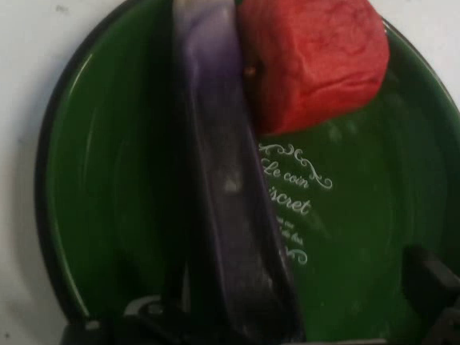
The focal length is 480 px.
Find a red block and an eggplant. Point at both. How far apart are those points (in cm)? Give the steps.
Red block: pixel (311, 56), depth: about 20.4 cm
Eggplant: pixel (223, 200), depth: about 18.3 cm
Offset across the image: about 7.1 cm
Depth offset = 20.4 - 18.3 = 2.1 cm
Distance = sqrt(offset across the image^2 + depth offset^2) = sqrt(7.1^2 + 2.1^2) = 7.4 cm
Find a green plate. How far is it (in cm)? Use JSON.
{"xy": [101, 200], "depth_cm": 21.9}
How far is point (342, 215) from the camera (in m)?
0.266
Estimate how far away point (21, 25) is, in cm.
23.6
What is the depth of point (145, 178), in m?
0.233
